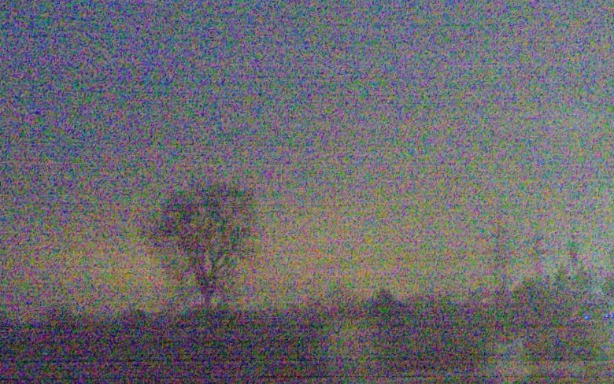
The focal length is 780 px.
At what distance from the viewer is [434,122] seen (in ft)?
8.32

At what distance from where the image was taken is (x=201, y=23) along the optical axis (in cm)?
158

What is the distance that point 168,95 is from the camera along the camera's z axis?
5.12ft

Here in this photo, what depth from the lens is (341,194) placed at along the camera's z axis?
2079 mm

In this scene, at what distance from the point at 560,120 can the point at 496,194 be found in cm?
29

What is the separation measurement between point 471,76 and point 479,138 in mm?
259

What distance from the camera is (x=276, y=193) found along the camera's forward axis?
6.27 ft

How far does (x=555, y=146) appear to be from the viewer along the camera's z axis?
248 cm

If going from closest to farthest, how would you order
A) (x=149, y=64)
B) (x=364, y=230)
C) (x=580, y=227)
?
(x=149, y=64) < (x=364, y=230) < (x=580, y=227)

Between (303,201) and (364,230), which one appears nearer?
(303,201)

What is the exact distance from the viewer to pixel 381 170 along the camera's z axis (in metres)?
2.09

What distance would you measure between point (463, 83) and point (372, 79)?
0.87ft

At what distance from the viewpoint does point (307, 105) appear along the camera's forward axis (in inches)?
81.1

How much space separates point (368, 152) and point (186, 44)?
852mm

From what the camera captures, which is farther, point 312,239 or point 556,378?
point 556,378

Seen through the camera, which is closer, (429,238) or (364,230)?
(364,230)

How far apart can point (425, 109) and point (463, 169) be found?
8.2 inches

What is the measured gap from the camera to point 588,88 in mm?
2472

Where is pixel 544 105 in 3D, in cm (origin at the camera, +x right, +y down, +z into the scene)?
(72, -26, 235)

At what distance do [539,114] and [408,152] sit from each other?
0.50 m

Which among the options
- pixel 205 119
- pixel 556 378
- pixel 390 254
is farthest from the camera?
pixel 556 378

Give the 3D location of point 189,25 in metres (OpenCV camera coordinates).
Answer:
(-0.19, -0.26, 1.38)

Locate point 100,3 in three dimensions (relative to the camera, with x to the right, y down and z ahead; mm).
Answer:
(-346, -306, 1457)
